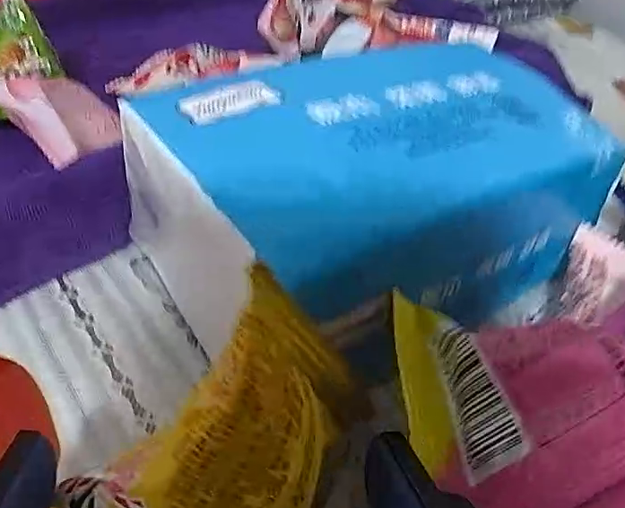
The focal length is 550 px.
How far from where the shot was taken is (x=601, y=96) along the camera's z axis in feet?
1.155

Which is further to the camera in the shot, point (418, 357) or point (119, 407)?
point (119, 407)

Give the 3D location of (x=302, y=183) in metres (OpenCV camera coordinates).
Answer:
(-0.002, -0.016, 0.122)

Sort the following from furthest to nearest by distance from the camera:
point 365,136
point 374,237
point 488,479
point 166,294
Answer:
point 166,294 → point 365,136 → point 374,237 → point 488,479

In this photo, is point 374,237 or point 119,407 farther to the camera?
point 119,407

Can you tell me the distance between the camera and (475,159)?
5.50 inches

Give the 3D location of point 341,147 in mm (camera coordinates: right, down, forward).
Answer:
(7, -26, 133)

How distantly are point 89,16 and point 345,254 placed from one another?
11.22 inches

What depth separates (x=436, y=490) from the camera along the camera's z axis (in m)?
0.090

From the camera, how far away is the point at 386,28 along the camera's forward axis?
25.7cm

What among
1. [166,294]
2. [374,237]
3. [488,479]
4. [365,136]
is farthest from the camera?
[166,294]

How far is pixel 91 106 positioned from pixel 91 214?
0.049 metres

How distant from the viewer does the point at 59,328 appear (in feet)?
0.505

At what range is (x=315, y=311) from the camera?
4.48 inches

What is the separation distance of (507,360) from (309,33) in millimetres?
199

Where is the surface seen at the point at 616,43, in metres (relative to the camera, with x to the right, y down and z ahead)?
(0.321, -0.217, 0.478)

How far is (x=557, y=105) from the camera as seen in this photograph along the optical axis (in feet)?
0.575

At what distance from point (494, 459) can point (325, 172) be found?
0.071m

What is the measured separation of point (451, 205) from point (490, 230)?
0.021 meters

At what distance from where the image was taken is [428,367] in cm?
10.9

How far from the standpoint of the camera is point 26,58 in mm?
216

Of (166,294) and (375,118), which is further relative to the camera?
(166,294)

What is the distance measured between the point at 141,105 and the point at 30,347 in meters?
0.079
